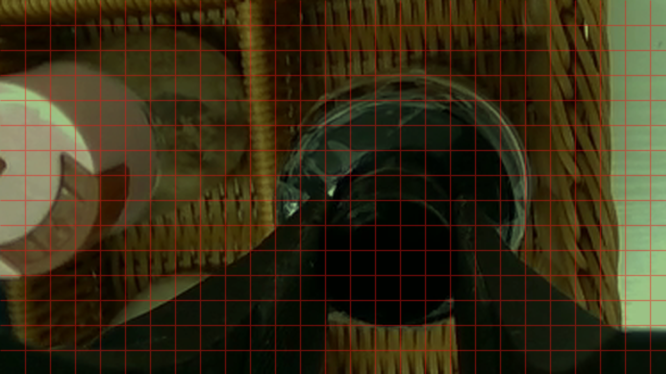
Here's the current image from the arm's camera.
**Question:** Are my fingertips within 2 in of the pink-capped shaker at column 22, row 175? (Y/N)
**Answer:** N

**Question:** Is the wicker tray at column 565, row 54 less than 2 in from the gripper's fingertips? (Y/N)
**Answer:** N

